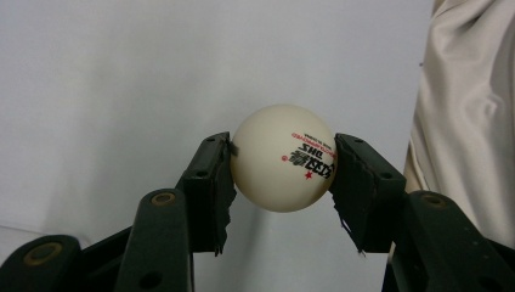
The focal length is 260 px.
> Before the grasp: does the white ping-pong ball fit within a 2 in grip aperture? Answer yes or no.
Yes.
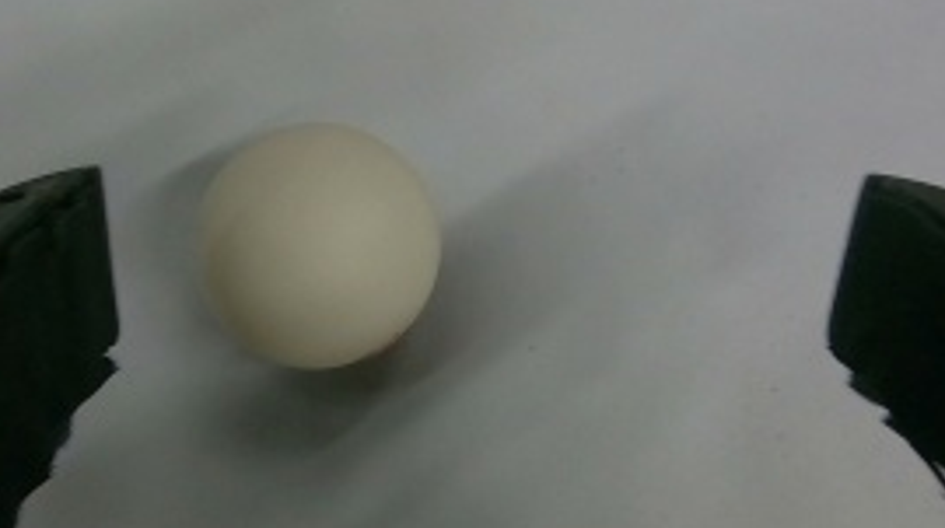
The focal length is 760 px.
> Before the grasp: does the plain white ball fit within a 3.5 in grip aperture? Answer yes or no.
Yes.
